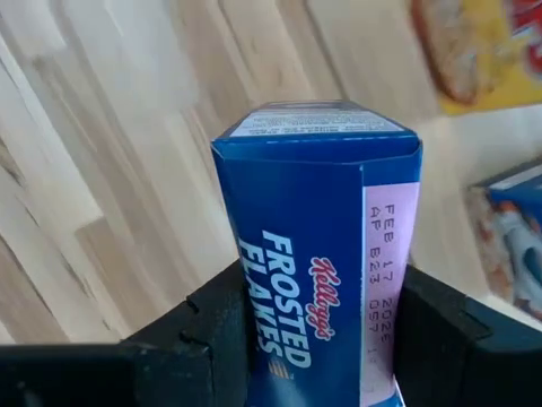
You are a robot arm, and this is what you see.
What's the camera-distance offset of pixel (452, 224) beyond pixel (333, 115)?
4.5 inches
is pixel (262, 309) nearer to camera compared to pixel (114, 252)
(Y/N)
Y
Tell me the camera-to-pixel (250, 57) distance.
12.9 inches
